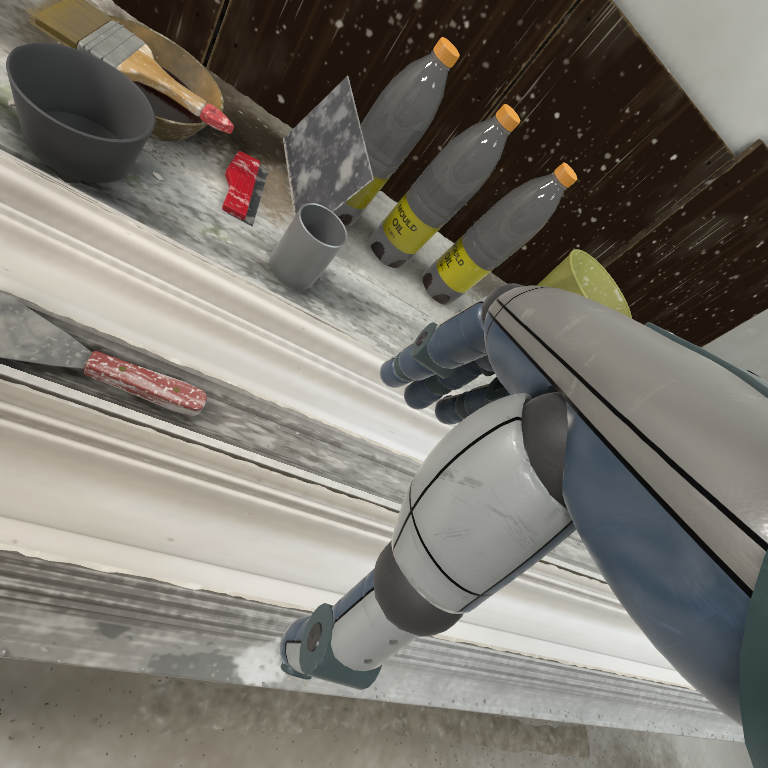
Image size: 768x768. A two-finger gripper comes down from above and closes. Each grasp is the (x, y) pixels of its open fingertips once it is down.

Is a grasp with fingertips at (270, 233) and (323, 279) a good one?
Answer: No

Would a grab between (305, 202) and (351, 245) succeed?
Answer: No

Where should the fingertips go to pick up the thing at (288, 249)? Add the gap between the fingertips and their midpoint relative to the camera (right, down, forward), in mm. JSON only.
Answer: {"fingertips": [[286, 218], [339, 260]], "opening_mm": 90, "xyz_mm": [-98, -201, 625]}

